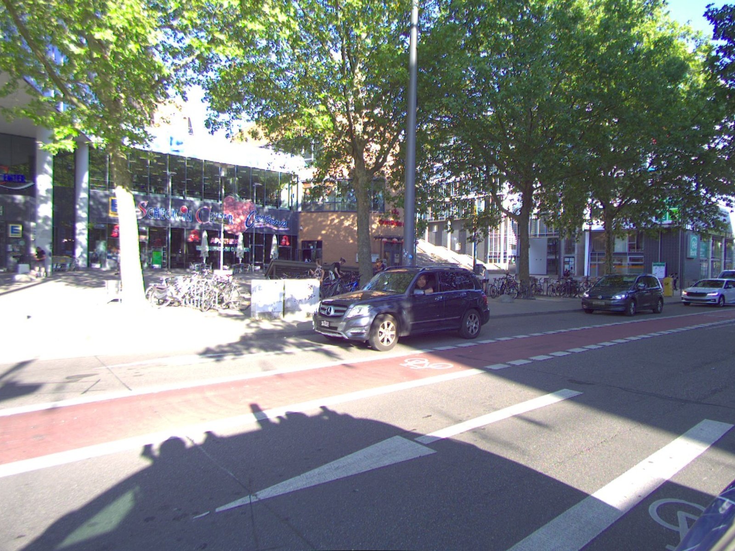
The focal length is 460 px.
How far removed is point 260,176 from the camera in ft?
159

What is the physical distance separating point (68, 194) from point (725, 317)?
133 feet

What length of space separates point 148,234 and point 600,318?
114ft

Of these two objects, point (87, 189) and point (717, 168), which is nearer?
point (717, 168)

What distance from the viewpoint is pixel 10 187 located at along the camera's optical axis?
95.0 feet

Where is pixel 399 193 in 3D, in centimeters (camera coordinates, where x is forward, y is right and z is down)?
(1822, 128, -313)

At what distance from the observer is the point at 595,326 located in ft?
42.3

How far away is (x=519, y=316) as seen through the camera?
50.9ft

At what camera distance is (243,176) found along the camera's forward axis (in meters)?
48.8

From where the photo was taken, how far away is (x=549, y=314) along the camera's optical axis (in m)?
16.6

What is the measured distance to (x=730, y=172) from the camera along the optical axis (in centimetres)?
2809

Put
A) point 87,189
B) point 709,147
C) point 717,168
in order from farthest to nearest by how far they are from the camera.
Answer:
point 87,189
point 717,168
point 709,147

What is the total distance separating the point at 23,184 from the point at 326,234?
2428cm

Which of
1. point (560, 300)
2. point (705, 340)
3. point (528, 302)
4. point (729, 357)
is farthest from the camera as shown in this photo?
point (560, 300)

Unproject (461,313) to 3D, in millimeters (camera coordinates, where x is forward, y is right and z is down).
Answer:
(10291, 2114, 823)

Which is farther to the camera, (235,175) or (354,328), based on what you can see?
(235,175)

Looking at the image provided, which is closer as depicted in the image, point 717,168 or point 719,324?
point 719,324

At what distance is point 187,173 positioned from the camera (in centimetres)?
4776

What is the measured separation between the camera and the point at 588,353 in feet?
28.3

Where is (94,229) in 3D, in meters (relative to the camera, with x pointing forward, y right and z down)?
(35.30, -21.20, -3.47)

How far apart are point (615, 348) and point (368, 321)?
5.07 m

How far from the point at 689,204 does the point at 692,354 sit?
34.0 m

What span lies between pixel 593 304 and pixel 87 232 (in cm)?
3471
